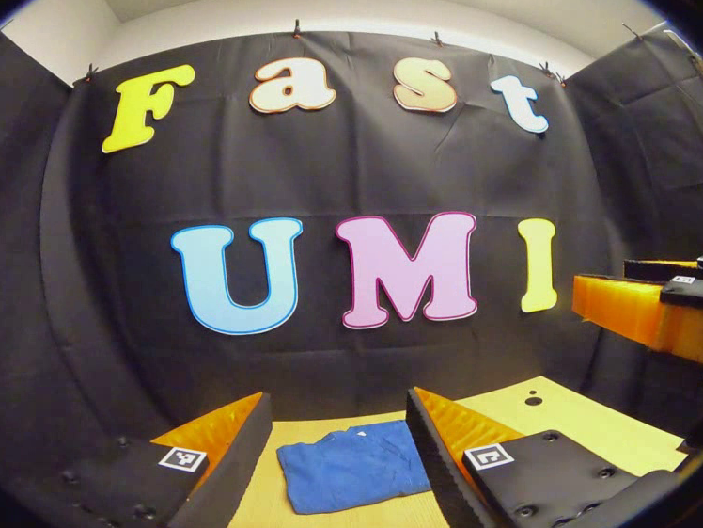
How far is the garment located at (351,477) from me, looking through this camera? Round it. Answer: 54 centimeters
Could you estimate how far the spot at (389,392) is from the camera? Round it. Answer: 78 centimeters
depth from camera for the spot at (429,190)
Round it. Answer: 75 centimeters
What depth does the camera see the spot at (419,170) at? Round it. Answer: 75 centimeters
